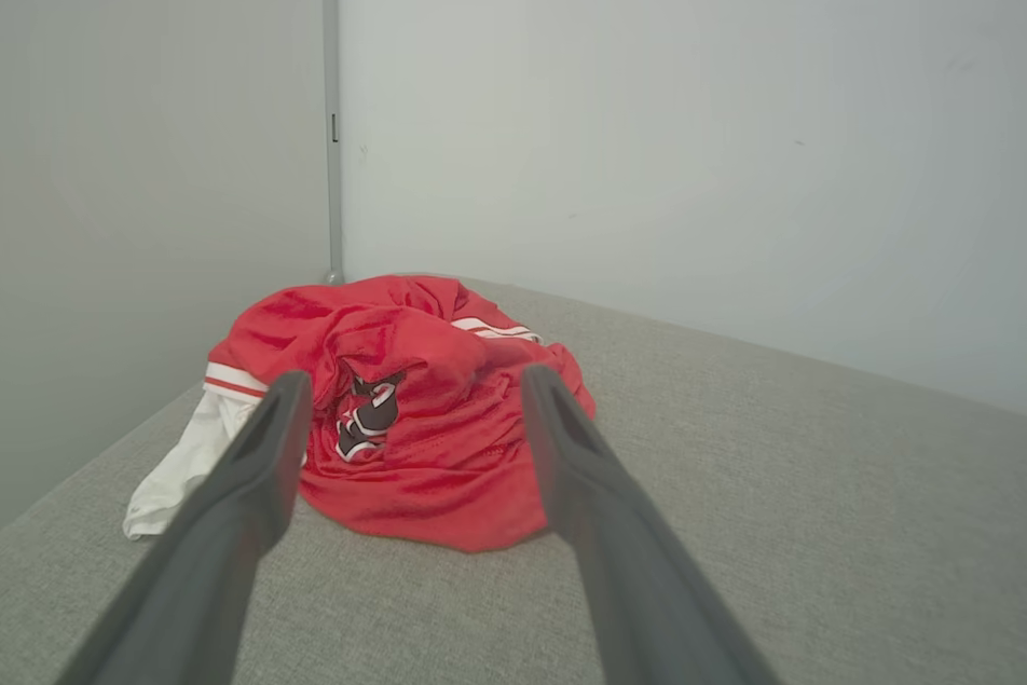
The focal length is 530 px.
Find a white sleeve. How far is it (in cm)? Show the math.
Location: (178, 474)
Opposite edges: (131, 538), (230, 398)
Size in pixels = √((230 - 131)² + (538 - 398)²) = 171 px
True size ≈ 8.6 cm
Depth = focal length × true size / size in pixels = 530 × 8.6 / 171 = 26.7 cm
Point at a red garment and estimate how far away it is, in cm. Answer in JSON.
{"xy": [413, 353], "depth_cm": 26.7}
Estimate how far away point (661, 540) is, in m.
0.066
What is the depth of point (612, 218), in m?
0.636
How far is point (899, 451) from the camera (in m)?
0.326
